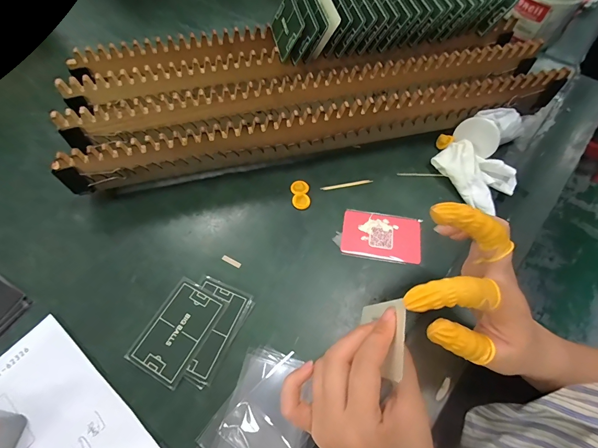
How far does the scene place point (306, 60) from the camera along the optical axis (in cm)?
39.1

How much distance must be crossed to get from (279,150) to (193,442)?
0.968 feet

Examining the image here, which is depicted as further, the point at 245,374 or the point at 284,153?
the point at 284,153

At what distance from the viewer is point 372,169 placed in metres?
0.400

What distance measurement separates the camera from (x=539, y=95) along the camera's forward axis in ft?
1.278

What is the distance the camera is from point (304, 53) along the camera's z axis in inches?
14.98

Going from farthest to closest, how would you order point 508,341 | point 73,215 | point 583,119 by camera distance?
point 583,119 > point 73,215 > point 508,341

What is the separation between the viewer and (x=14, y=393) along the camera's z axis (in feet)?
0.914

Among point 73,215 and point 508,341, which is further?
point 73,215

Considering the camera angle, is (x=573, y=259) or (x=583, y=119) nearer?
(x=583, y=119)

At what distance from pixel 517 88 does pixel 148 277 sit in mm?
468

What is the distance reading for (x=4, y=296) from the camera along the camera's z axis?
1.045 ft

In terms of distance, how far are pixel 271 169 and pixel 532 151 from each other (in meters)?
0.350

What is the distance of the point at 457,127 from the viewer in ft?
1.308

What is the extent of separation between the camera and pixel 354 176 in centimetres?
39.4

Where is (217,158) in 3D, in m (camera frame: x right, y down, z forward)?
(-0.093, -0.074, 0.359)

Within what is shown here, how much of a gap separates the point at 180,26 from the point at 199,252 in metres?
0.418

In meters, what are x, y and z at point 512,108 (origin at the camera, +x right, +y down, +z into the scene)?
(0.265, -0.143, 0.395)

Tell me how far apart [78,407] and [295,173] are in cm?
31.4

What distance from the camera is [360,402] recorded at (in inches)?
7.81

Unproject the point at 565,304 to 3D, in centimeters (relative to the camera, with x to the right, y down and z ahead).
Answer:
(91.7, 27.7, 109.6)

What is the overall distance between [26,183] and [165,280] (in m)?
0.229

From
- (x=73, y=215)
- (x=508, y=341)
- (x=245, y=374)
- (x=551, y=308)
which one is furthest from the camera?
(x=551, y=308)
